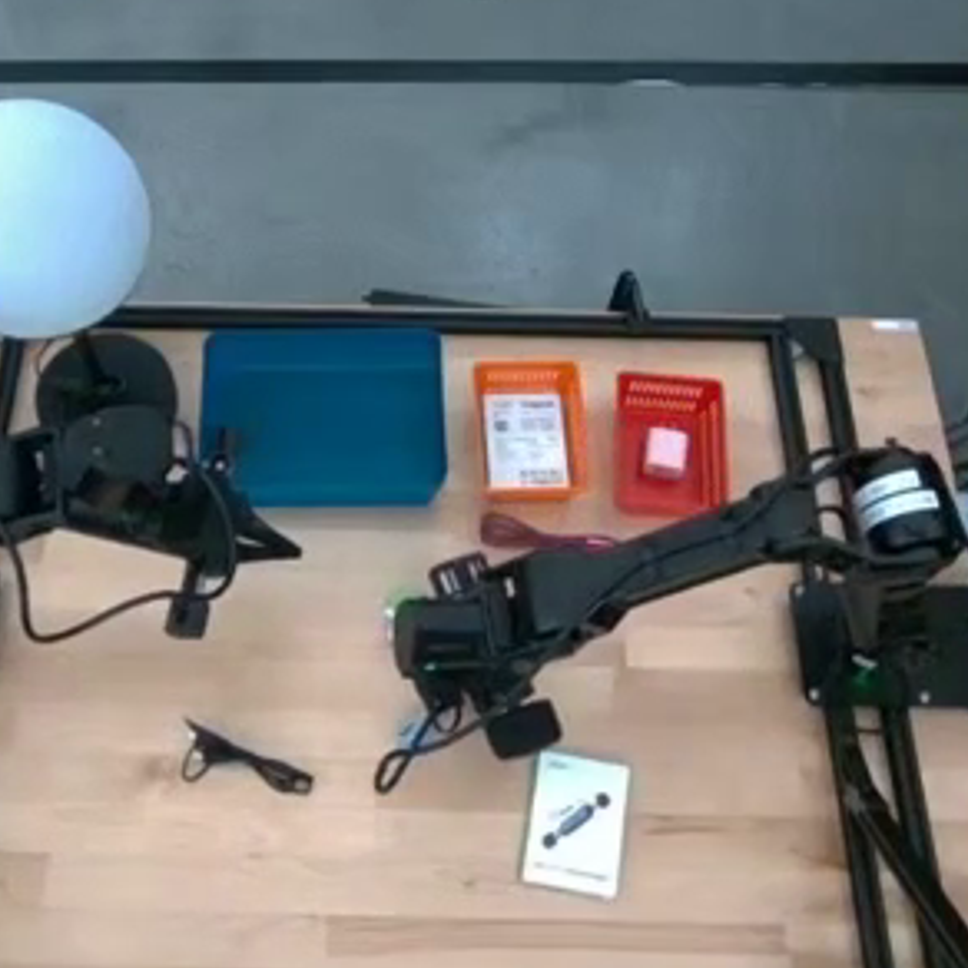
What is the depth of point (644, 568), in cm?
75.1
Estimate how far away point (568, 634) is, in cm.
79.8
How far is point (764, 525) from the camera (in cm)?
69.5
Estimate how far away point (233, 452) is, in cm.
87.2
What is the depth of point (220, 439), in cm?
87.6
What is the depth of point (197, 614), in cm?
83.9
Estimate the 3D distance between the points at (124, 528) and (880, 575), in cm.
55.2
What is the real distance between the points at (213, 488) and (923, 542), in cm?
49.5
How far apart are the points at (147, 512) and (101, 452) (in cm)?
9.3
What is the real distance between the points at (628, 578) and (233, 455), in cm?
33.2
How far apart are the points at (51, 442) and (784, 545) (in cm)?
53.7
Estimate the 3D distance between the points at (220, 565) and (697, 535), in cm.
37.5
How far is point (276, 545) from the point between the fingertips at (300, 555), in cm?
2.3
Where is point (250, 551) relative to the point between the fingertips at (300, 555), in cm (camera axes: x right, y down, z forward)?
-3.9, -0.5, -3.4
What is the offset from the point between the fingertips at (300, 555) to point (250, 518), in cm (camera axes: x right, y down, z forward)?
-3.9, -3.2, -3.5
